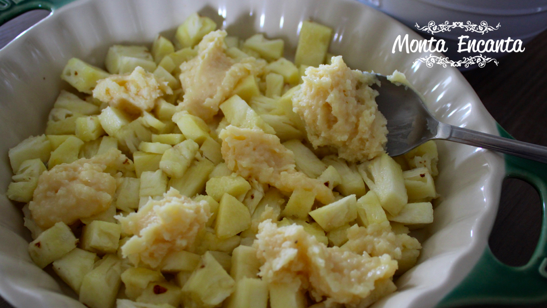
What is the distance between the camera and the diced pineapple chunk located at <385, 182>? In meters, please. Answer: In camera coordinates, the diced pineapple chunk located at <385, 182> has a depth of 0.227 m.
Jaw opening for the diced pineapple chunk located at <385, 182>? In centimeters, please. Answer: To fit around the diced pineapple chunk located at <385, 182>, the fingers should spread 1.8 cm.
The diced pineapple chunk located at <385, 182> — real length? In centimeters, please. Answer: A ruler laid along the diced pineapple chunk located at <385, 182> would read about 2.9 cm.
